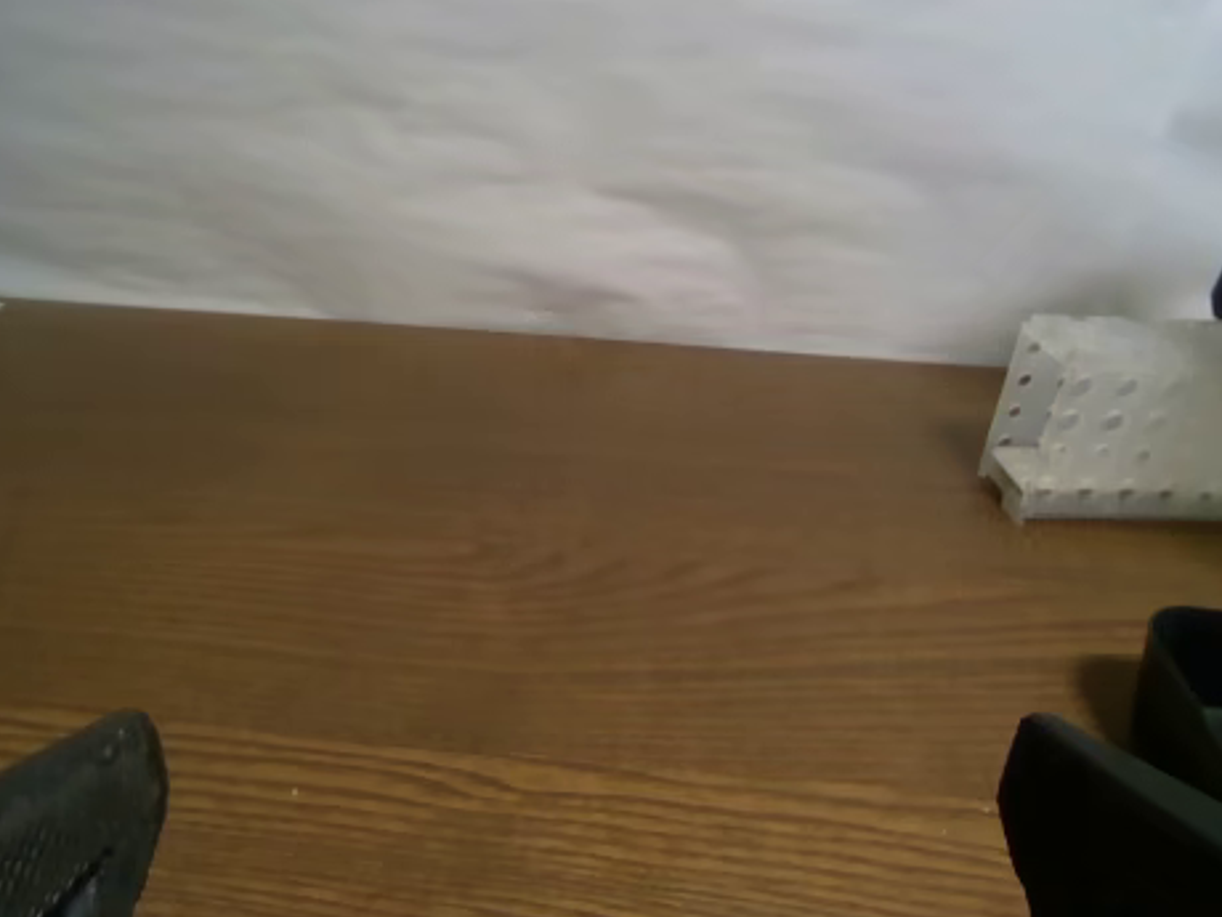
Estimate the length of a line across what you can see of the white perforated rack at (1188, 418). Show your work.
Real size ≈ 10.0 cm
Opposite edges: (1199, 517), (1202, 323)
Size in the image = √((1202 − 1199)² + (517 − 323)²) = 194 px
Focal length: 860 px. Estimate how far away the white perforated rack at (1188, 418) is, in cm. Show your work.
Distance from the camera = focal length × real size / size in the image = 860 × 10.0 / 194 = 44.3 cm
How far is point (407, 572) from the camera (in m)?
0.397
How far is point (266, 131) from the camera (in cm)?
59.5
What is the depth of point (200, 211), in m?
0.628
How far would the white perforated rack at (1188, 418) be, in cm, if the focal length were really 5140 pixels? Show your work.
Distance from the camera = focal length × real size / size in the image = 5140 × 10.0 / 194 = 264.9 cm
